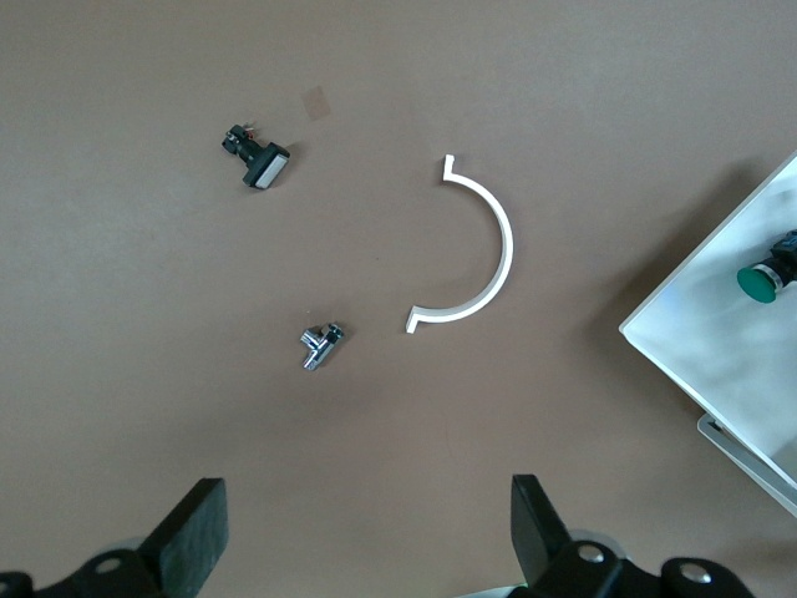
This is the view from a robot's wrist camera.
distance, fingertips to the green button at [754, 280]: 17.2 in.
